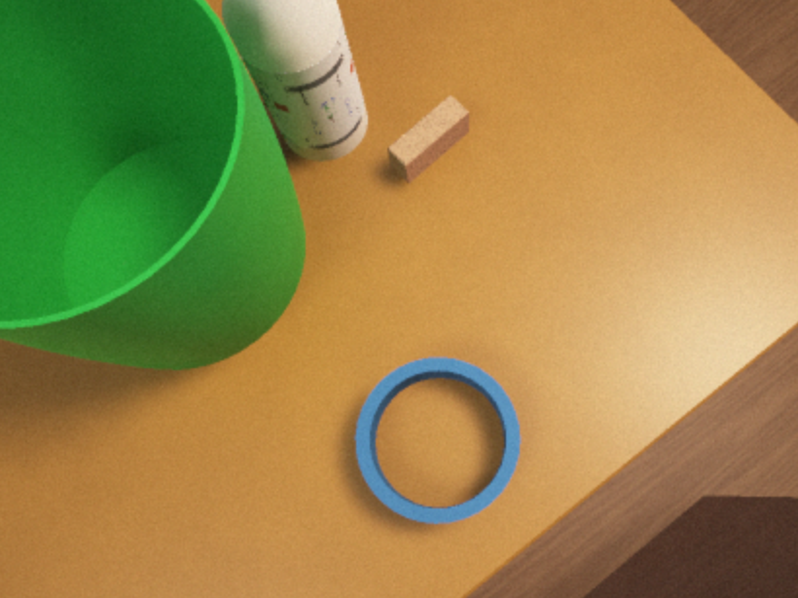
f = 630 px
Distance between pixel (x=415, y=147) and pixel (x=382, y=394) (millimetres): 155 mm
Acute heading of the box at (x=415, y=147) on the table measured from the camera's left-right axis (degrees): 42°
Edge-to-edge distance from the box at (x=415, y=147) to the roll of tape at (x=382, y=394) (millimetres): 122 mm
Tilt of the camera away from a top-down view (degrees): 19°
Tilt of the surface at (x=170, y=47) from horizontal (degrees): 86°
